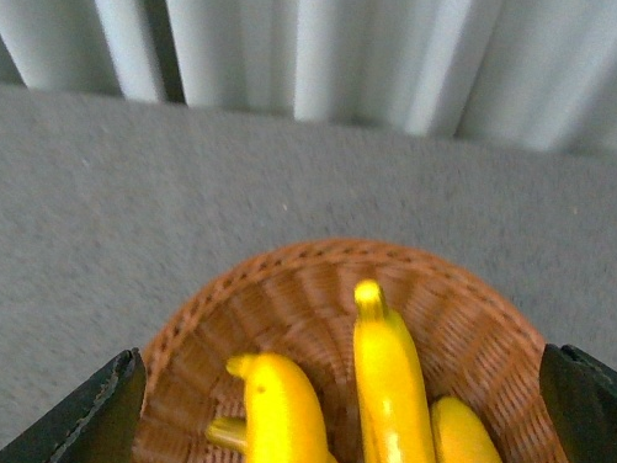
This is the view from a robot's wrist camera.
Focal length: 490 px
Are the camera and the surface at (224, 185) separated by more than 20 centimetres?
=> Yes.
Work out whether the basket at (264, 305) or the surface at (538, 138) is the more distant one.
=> The surface at (538, 138).
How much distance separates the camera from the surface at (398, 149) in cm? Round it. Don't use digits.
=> Forty-five centimetres.
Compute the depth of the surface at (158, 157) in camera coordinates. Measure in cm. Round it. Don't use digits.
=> Forty-four centimetres.
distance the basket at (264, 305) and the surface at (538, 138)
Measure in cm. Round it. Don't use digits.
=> Thirty-four centimetres.
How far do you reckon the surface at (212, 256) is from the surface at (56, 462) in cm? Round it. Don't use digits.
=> Thirty-two centimetres.
